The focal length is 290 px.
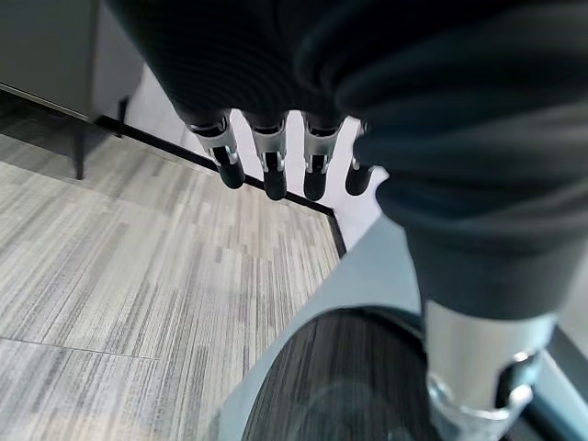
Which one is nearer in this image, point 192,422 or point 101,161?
point 192,422

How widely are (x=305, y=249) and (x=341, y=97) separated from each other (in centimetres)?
118.9

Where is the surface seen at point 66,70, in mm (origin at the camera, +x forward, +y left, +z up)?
(691, 562, 408)

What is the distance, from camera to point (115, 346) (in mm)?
648

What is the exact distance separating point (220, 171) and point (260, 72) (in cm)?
10.5

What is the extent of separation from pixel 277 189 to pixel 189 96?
10.8 centimetres

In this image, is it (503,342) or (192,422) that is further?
(192,422)

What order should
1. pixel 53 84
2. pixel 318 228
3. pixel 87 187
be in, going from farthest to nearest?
1. pixel 318 228
2. pixel 87 187
3. pixel 53 84

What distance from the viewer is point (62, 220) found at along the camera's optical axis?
0.791 meters

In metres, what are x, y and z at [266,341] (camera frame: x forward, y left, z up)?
(0.847, 0.097, -0.301)

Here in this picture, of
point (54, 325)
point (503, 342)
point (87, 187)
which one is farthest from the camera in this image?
point (87, 187)

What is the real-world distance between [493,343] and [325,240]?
1.311 m

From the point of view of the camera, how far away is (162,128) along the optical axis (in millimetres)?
1230

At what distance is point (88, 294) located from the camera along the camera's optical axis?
0.697m

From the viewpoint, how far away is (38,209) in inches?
30.76

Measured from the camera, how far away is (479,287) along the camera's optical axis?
0.063m

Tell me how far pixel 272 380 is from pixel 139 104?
4.036ft

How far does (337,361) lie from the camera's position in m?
0.281

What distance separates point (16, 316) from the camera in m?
0.596

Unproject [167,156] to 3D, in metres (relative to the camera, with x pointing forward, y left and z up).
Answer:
(1.219, 0.558, 0.348)

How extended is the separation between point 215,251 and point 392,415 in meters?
0.857

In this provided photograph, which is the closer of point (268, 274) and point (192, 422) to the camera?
point (192, 422)

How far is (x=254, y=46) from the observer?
60 millimetres
